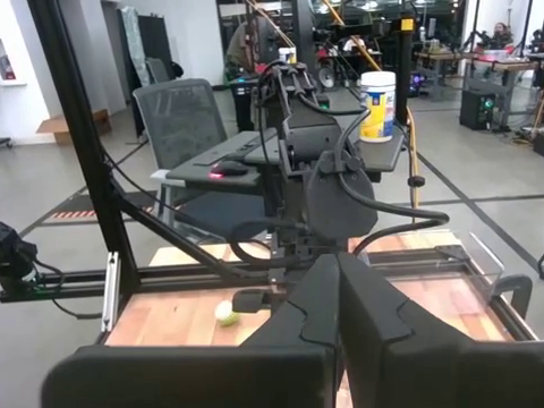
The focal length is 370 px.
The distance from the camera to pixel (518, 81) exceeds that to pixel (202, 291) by 12.3 feet.
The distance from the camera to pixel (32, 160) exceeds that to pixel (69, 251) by 7.1 feet.
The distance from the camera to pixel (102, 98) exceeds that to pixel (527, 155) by 6.1 feet.
